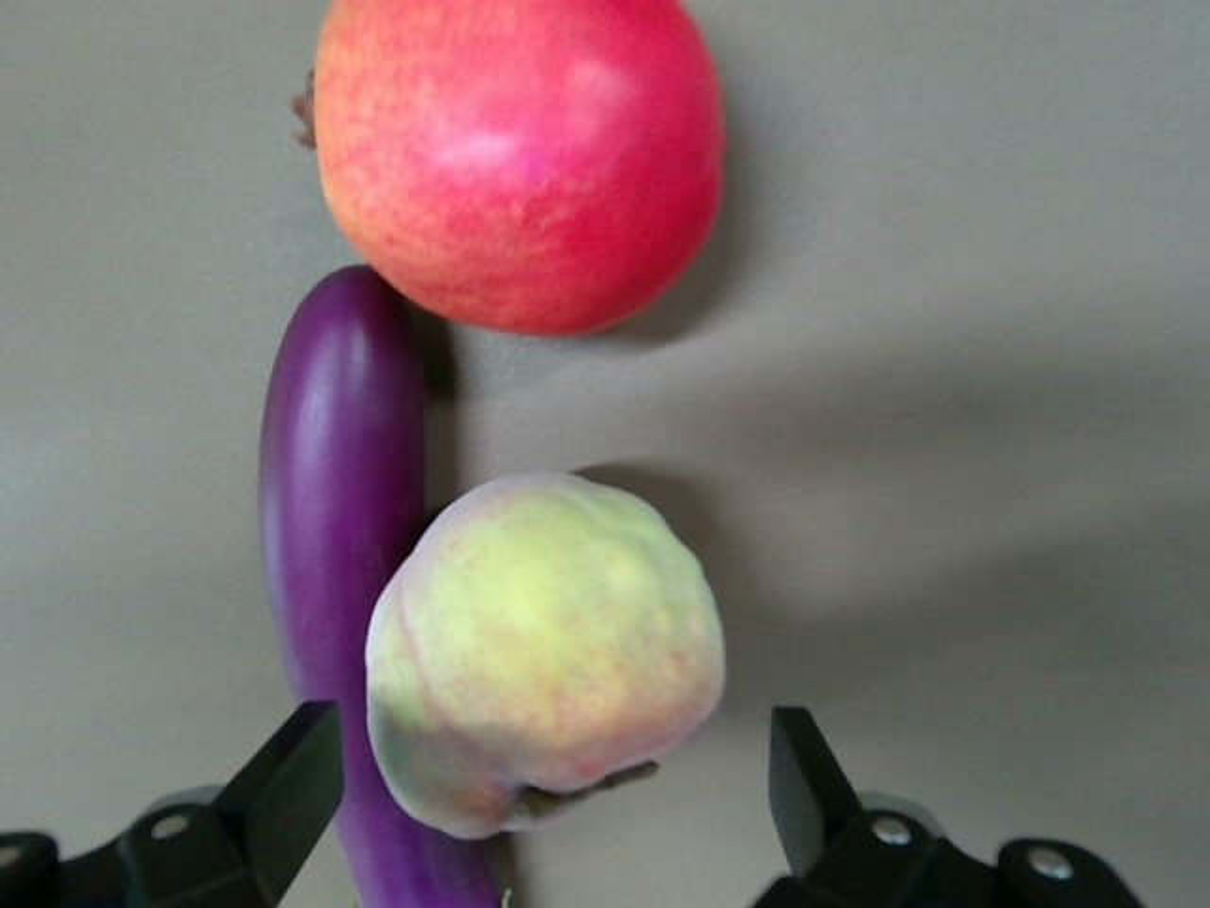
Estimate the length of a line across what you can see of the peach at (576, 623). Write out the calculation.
Physical size: about 7.5 cm
Edge pixels: (370, 719), (699, 566)
Size in the image = sqrt((699 - 370)^2 + (719 - 566)^2) = 363 px
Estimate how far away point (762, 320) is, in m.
0.18
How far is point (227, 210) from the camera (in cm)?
20.0
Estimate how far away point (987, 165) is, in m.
0.17
